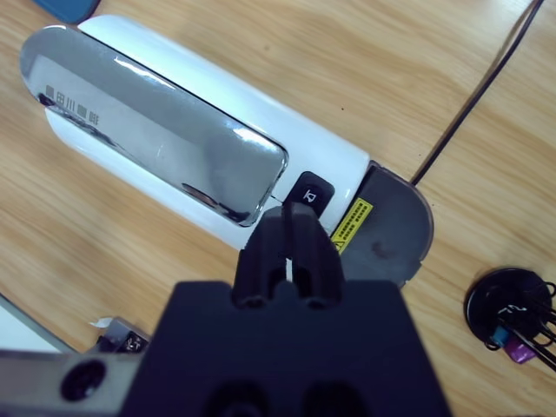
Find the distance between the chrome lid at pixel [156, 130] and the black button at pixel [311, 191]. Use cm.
9.1 cm
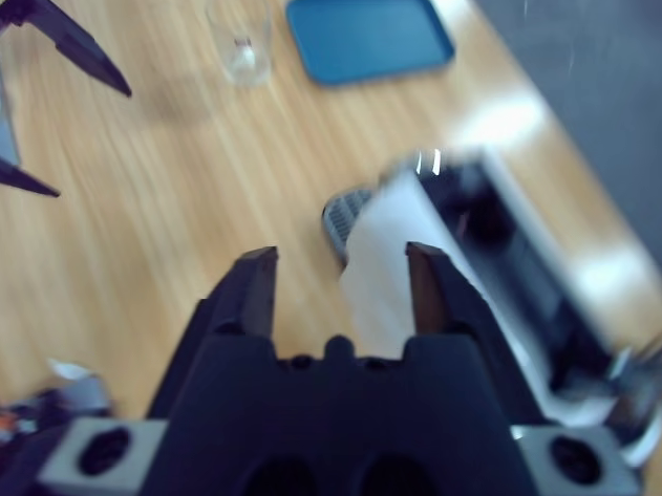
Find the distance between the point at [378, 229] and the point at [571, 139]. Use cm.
167.5 cm
